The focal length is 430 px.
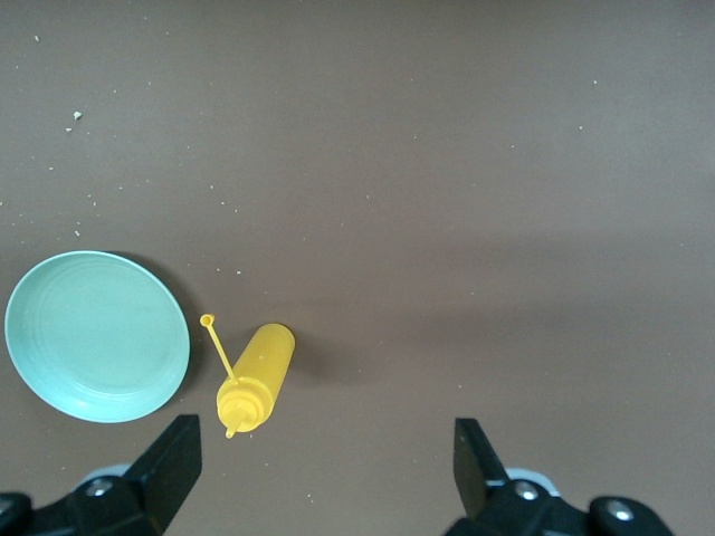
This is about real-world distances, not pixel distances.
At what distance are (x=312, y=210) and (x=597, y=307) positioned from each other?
1.113 feet

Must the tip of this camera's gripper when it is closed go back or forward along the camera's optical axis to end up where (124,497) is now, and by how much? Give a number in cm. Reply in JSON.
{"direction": "back", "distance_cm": 6.0}

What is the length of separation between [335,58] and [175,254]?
0.267m

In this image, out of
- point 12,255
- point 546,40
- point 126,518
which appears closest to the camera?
point 126,518

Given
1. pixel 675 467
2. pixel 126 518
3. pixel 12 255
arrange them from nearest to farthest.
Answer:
pixel 126 518 → pixel 12 255 → pixel 675 467

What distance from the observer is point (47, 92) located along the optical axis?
1.436 feet

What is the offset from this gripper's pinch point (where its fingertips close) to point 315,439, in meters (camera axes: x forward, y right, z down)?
(0.358, -0.043, 0.146)

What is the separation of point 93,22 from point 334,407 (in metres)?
0.478

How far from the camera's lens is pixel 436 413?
20.26 inches

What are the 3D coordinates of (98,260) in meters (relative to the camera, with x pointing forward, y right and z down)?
(0.459, -0.280, -0.010)

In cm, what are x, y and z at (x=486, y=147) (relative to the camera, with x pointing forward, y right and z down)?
(45.2, 13.2, -12.8)

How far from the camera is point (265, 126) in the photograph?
44.6cm

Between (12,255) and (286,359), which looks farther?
(12,255)

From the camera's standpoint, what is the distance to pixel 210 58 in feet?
1.417

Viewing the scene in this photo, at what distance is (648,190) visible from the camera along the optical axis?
0.462 meters

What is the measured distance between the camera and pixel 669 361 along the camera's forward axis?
0.504 m

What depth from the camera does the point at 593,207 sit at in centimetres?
46.6

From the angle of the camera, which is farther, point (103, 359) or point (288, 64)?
point (103, 359)

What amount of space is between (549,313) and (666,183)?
0.607ft

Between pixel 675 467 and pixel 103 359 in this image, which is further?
pixel 675 467

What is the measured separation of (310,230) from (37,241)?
300mm

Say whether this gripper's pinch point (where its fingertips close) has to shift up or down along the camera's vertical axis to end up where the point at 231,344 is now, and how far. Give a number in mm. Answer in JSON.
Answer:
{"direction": "down", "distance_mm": 26}

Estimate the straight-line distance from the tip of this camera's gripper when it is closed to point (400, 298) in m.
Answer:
0.327

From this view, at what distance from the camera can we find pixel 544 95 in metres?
0.442

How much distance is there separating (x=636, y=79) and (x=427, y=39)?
219 mm

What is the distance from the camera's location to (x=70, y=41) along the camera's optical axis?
42.8cm

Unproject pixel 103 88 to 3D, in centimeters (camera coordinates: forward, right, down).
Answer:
(43.7, -26.3, -18.5)
